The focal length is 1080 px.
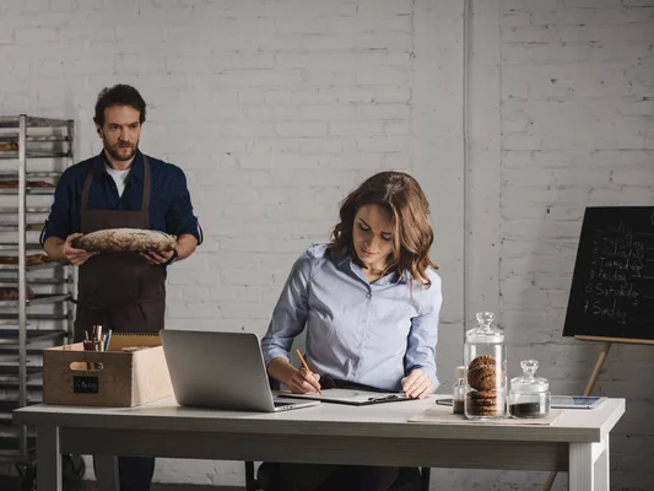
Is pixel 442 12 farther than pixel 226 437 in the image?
Yes

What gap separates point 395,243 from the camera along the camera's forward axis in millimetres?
3336

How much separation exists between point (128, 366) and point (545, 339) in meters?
2.79

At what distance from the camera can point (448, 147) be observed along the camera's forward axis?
5.16 m

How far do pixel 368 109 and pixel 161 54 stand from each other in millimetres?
1091

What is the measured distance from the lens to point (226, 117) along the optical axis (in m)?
5.36

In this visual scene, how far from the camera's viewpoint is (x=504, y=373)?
260cm

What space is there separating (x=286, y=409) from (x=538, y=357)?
2620 mm

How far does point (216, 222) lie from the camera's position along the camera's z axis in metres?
5.39

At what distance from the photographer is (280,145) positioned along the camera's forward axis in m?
5.31

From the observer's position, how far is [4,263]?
5356 millimetres

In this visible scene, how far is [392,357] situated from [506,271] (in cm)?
192

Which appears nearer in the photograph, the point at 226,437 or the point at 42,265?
the point at 226,437

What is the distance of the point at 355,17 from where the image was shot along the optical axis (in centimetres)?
522

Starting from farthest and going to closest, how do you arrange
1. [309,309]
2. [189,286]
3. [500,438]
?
[189,286] → [309,309] → [500,438]

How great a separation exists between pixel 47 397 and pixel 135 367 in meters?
0.27

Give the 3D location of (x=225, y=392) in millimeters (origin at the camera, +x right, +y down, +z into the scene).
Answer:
(-256, 369, 2711)

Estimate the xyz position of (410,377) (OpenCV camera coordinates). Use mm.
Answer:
(241, 381, 3115)

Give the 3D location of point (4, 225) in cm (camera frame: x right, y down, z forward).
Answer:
(-162, -10, 541)

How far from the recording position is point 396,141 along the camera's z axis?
5.21 meters

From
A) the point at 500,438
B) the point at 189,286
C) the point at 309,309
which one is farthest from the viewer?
the point at 189,286

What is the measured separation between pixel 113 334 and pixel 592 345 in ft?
8.67

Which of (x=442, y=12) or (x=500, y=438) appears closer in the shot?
(x=500, y=438)
